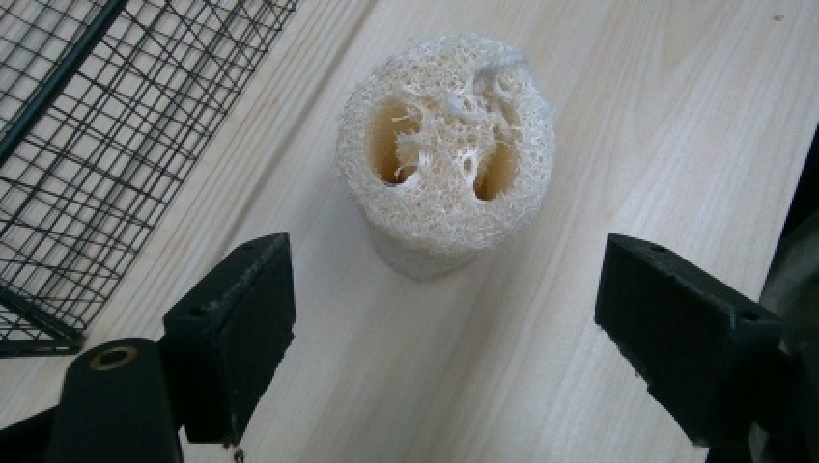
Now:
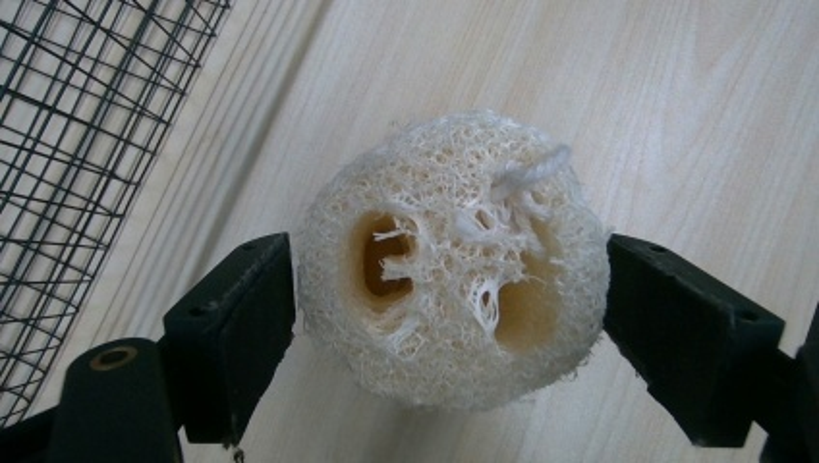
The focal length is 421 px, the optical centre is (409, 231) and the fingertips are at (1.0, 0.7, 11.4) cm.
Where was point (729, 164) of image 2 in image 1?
[691, 140]
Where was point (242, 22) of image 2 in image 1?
[302, 22]
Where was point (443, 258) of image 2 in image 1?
[438, 129]
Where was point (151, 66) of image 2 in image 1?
[230, 51]
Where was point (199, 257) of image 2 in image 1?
[250, 196]
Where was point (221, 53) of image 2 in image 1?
[284, 44]
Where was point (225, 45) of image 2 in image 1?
[287, 38]
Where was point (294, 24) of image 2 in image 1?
[342, 24]
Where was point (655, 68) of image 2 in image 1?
[630, 63]
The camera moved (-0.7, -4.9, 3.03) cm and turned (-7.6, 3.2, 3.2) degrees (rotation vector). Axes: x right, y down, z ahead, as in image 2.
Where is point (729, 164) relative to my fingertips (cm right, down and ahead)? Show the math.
Same point in image 1: (691, 140)
Lens distortion: small
Corrected for the turn = (691, 140) rotated by (7.6, -3.2, -3.2) degrees = (662, 69)
Parallax in y = 69 - 164 = -95 px
Pixels from centre = 69 - 231 = -162 px
Depth = (focal length * move down - pixels from centre * move ahead) / parallax = (421 * (-4.9) - (-162) * 3.03) / (-95) = (-2062.9 - (-490.86)) / (-95) = -1572.04 / (-95) = 16.5 cm
Right of the camera: about 12.7 cm
Down from the camera: about -2.7 cm
Offset = (right, down, depth) - fingertips = (12.7, -2.7, 16.5) - (1.0, 0.7, 11.4) = (11.7, -3.4, 5.1) cm
Would the fingertips close on that exact spot? no
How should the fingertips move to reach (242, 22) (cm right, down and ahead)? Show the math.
Same point in image 1: (302, 22)
Lens distortion: small
Corrected for the turn = (302, 22) rotated by (7.6, -3.2, -3.2) degrees = (252, -50)
Parallax in y = -50 - 22 = -72 px
Pixels from centre = -50 - 231 = -281 px
Depth = (focal length * move down - pixels from centre * move ahead) / parallax = (421 * (-4.9) - (-281) * 3.03) / (-72) = (-2062.9 - (-851.43)) / (-72) = -1211.47 / (-72) = 16.8 cm
Right of the camera: about -6.7 cm
Down from the camera: about -8.5 cm
Offset = (right, down, depth) - fingertips = (-6.7, -8.5, 16.8) - (1.0, 0.7, 11.4) = (-7.7, -9.2, 5.4) cm
Would the fingertips close on that exact spot? no
